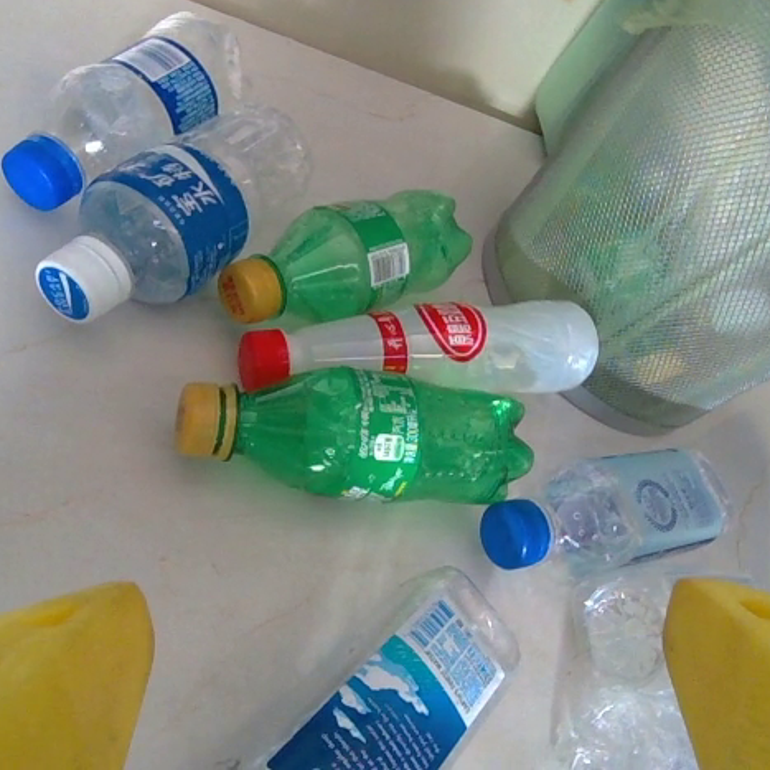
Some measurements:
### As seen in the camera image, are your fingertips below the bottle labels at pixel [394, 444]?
yes

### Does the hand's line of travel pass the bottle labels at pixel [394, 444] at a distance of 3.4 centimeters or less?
no

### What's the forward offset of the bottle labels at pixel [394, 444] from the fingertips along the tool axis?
16.2 centimeters

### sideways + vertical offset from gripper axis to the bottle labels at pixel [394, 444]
0.4 centimeters to the left, 7.2 centimeters down

